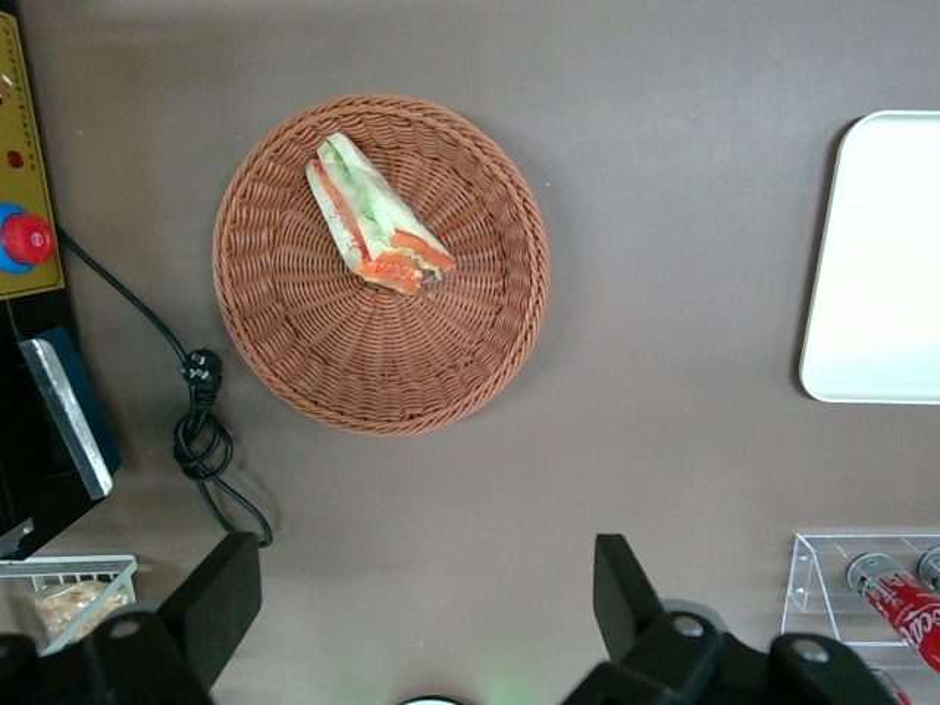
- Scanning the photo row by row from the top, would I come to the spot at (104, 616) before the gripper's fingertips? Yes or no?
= no
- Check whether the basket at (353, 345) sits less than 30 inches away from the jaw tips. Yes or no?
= yes
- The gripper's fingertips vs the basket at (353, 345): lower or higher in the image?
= lower
